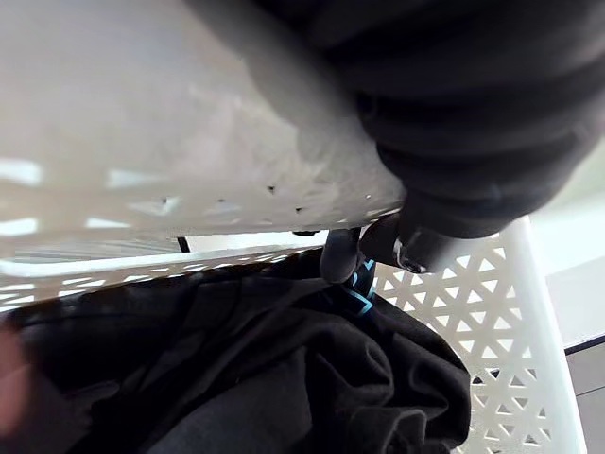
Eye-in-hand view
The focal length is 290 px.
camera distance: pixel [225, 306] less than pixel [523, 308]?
Yes
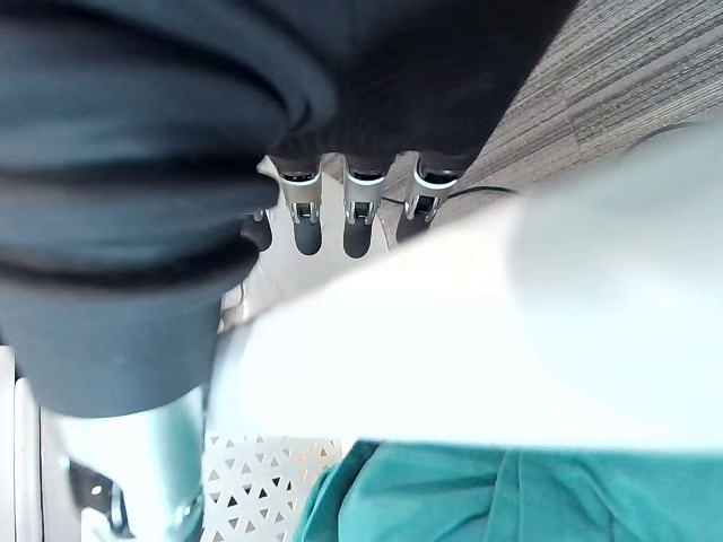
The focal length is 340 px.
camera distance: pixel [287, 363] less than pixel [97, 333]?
No
